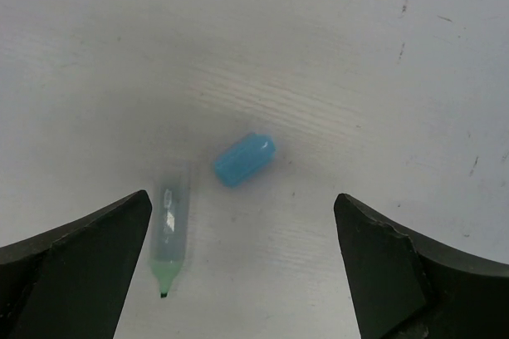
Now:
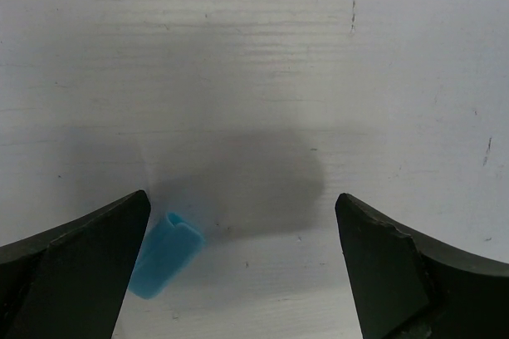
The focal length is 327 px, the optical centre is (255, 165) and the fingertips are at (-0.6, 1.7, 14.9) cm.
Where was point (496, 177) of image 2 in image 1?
[479, 187]
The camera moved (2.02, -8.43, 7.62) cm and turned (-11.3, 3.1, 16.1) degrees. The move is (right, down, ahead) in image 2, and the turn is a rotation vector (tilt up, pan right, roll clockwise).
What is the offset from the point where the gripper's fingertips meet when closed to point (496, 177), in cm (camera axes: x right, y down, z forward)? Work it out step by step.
Same point in image 1: (479, 187)
Lens distortion: small
With the camera's turn undone = (479, 187) rotated by (11.3, -3.1, -16.1) degrees = (448, 63)
Parallax in y = 63 − 177 = -114 px
Pixels from centre = 63 − 165 = -102 px
Depth = (focal length × move down − pixels from centre × move ahead) ÷ parallax = (327 × (-8.43) − (-102) × 7.62) ÷ (-114) = (-2756.61 − (-777.24)) ÷ (-114) = -1979.37 ÷ (-114) = 17.4 cm
Right of the camera ≈ 13.1 cm
Down from the camera ≈ 0.7 cm
Offset = (right, down, depth) − fingertips = (13.1, 0.7, 17.4) − (-0.6, 1.7, 14.9) = (13.7, -1.0, 2.5) cm
Between the fingers? no
